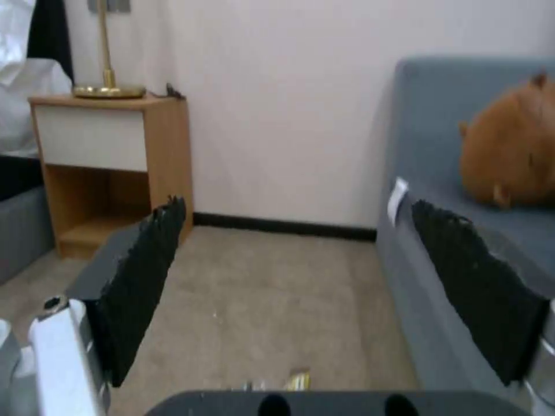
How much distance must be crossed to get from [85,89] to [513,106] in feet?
3.88

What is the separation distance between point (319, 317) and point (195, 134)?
77.5cm

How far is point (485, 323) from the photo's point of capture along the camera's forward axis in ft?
0.29

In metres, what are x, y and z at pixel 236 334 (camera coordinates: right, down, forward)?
(-0.116, 0.264, 0.784)

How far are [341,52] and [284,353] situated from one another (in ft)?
2.73

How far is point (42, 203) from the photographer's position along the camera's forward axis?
1.02 meters

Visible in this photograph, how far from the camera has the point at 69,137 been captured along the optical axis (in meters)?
0.91

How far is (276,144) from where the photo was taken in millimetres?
1187

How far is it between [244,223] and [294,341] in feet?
1.94

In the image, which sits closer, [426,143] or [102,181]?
[426,143]

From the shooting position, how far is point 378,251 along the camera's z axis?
3.713 feet

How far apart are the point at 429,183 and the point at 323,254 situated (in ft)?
1.47

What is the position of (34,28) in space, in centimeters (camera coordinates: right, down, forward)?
(-92.1, -51.3, 106.8)

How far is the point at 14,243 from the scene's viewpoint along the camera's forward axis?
92.5 cm

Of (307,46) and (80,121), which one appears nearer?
(80,121)

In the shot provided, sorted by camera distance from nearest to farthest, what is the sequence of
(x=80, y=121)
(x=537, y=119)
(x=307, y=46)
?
1. (x=537, y=119)
2. (x=80, y=121)
3. (x=307, y=46)

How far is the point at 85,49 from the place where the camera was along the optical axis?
1.17 meters

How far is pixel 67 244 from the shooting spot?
102.7cm

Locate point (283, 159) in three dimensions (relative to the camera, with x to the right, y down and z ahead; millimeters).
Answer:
(24, -156, 1198)

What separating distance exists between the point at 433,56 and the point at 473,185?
0.41 meters

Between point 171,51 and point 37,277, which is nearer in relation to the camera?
point 37,277

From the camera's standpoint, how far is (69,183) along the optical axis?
1.04 meters

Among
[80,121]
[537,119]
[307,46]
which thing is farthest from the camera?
[307,46]
